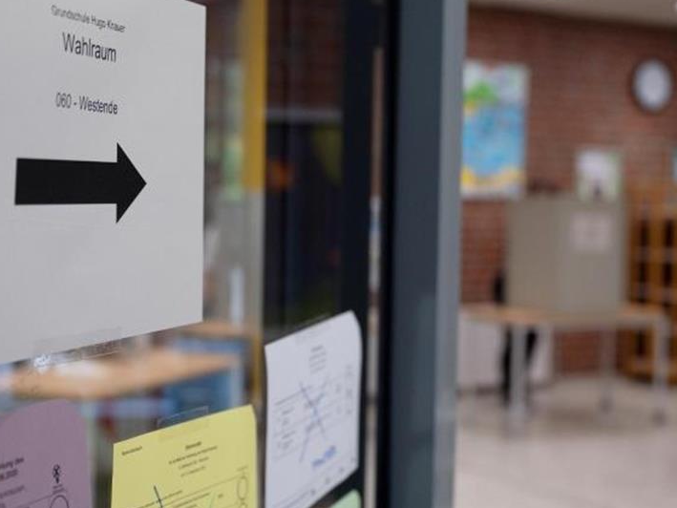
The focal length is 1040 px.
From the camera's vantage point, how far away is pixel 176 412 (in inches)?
36.1

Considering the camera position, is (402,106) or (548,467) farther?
(548,467)

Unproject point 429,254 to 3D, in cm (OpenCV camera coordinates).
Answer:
(12, 0, 139)

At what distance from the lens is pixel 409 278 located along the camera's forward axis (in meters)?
1.40

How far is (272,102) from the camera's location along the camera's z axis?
2031 millimetres

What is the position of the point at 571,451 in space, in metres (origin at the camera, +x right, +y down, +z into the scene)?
(1.32, 1.12, 5.82)

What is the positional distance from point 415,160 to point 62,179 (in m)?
0.72

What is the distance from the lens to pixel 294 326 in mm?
1231

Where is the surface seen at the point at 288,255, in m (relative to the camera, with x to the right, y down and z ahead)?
(-0.08, 0.00, 1.66)

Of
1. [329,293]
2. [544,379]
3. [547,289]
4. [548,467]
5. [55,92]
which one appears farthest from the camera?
[544,379]

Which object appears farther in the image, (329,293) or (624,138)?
(624,138)

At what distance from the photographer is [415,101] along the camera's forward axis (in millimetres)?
1381

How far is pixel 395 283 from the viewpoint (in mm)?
1404

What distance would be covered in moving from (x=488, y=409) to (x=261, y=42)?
290 centimetres

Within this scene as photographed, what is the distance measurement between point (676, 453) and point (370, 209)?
15.9 feet

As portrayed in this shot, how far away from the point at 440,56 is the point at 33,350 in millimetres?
815

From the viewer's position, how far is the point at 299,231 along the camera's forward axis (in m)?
1.70

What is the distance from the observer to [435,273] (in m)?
1.40

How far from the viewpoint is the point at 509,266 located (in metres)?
6.70

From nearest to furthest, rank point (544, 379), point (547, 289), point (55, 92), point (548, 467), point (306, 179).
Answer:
1. point (55, 92)
2. point (306, 179)
3. point (548, 467)
4. point (547, 289)
5. point (544, 379)

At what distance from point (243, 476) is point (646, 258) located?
8.13 m

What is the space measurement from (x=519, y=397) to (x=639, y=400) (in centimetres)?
161

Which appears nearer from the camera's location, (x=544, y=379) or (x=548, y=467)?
(x=548, y=467)
